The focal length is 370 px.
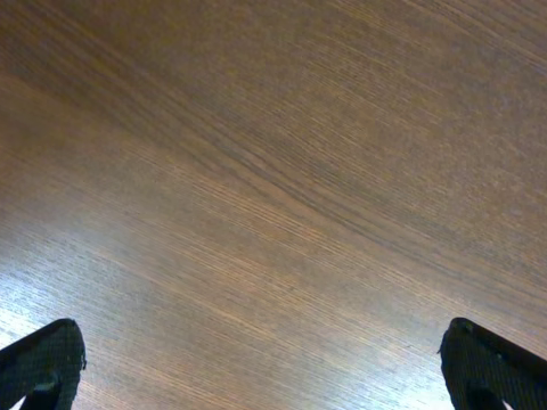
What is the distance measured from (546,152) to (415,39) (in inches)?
5.09

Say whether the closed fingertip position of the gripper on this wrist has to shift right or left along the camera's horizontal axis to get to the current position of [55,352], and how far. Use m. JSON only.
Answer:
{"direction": "left", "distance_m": 0.047}

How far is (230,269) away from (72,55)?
0.199 metres

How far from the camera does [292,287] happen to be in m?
0.294

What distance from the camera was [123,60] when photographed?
0.883ft

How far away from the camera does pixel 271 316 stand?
0.297 metres

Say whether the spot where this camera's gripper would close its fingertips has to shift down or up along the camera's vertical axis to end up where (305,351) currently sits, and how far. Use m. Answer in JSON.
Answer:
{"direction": "down", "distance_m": 0.085}

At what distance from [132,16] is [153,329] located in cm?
24.1

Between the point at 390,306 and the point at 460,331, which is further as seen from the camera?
the point at 390,306

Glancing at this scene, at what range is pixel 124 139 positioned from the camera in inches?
10.92

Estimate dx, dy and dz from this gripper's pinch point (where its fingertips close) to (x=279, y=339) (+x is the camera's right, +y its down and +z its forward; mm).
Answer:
(8, 76, 205)

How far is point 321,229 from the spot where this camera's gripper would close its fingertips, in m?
0.196

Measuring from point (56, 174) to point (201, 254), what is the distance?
0.419 feet

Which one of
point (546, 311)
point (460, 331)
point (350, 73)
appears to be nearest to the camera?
point (460, 331)

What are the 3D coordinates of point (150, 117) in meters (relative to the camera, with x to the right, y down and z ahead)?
(-0.092, -0.065, 0.275)

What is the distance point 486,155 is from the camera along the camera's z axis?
0.277m

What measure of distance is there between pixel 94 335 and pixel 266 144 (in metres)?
0.211

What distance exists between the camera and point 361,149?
0.277 meters

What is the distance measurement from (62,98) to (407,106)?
0.842ft

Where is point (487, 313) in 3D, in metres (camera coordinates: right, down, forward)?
(0.170, 0.087, 0.295)

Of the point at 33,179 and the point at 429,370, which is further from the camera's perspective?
the point at 429,370

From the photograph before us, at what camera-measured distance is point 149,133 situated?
0.277m

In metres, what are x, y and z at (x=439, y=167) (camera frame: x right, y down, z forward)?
(0.124, -0.028, 0.279)

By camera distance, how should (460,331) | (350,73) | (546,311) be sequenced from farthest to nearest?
(546,311), (350,73), (460,331)

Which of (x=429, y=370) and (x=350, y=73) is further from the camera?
(x=429, y=370)

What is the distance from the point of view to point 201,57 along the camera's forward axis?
26.8 centimetres

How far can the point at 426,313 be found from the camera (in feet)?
0.970
